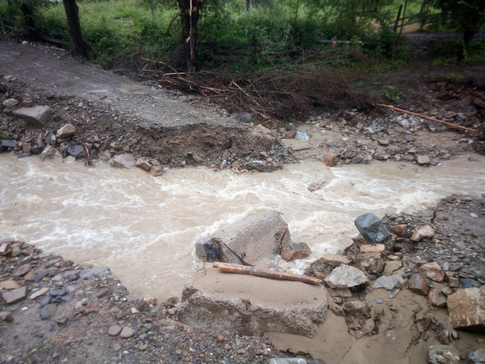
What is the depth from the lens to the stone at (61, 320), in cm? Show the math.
Opposite edges: (55, 320), (68, 320)
Actual span across the view ≈ 13.1 cm
Span in pixels = 68 − 55 = 13 px
Focal length ≈ 320 px
Distance = focal length × actual span ÷ span in pixels = 320 × 13.1 ÷ 13 = 322.5 cm
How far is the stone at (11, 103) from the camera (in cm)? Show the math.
Opposite edges: (3, 105), (18, 100)
Actual span across the view ≈ 34.6 cm
Span in pixels = √((18 − 3)² + (105 − 100)²) = 16 px
Distance = focal length × actual span ÷ span in pixels = 320 × 34.6 ÷ 16 = 692.0 cm
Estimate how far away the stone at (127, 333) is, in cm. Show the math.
Opposite edges: (120, 332), (134, 332)
Actual span across the view ≈ 13.4 cm
Span in pixels = 134 − 120 = 14 px
Distance = focal length × actual span ÷ span in pixels = 320 × 13.4 ÷ 14 = 306.3 cm
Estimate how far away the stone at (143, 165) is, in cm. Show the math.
Opposite edges: (136, 160), (151, 167)
Actual span across the view ≈ 33.8 cm
Span in pixels = √((151 − 136)² + (167 − 160)²) = 17 px
Distance = focal length × actual span ÷ span in pixels = 320 × 33.8 ÷ 17 = 636.2 cm
